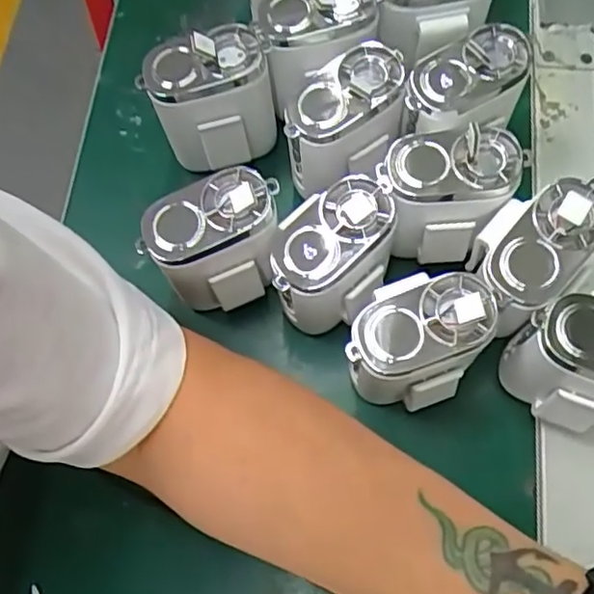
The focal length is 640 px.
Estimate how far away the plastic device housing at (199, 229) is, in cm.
34.0
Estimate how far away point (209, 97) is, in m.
0.350
